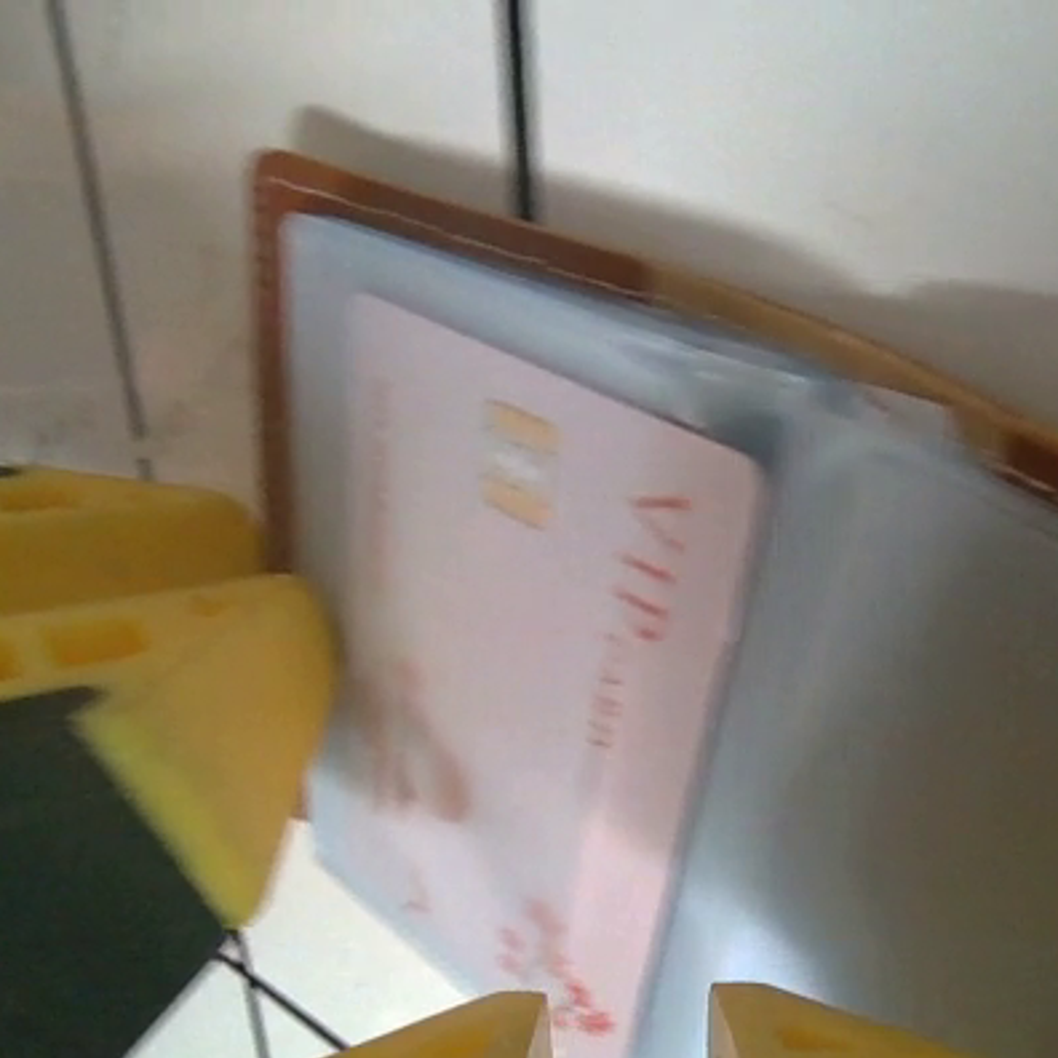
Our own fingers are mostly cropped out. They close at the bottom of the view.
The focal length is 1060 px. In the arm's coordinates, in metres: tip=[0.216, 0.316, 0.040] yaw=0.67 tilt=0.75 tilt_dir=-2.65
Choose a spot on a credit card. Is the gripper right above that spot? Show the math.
Credit card: pixel (530, 695)
Where the gripper would land: (752, 946)
Offset right in the picture ≈ -0.031 m
Offset up in the picture ≈ 0.019 m
Picture right, in the arm's axes = (cos(yaw), sin(yaw)) = (cos(0.67), sin(0.67)) = (0.784, 0.621)
Picture up, in the arm's axes = (-sin(yaw), cos(yaw)) = (-0.621, 0.784)
Move = offset right × picture right + offset up × picture up = -0.031 × (0.784, 0.621) + 0.019 × (-0.621, 0.784) = (-0.036, -0.004) m
Target = tip + move = (0.216, 0.316) + (-0.036, -0.004) = (0.180, 0.312) m
Distance to move = √((-0.036)² + (-0.004)²) = 0.036 m
Lined up (within 0.02 m)? 0.036 ≥ 0.02, so no
